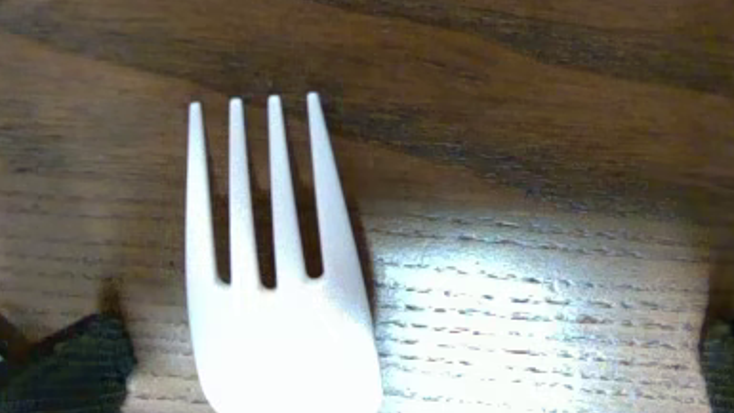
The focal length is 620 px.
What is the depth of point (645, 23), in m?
0.079
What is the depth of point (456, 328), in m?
0.095
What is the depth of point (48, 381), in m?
0.077
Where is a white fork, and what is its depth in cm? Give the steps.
Location: (283, 339)
Edge pixels: (188, 301), (360, 277)
Apparent size = sqrt((360 - 188)^2 + (301 - 277)^2) = 174 px
Physical size: about 2.4 cm
Distance = focal length * physical size / apparent size = 620 * 2.4 / 174 = 8.6 cm
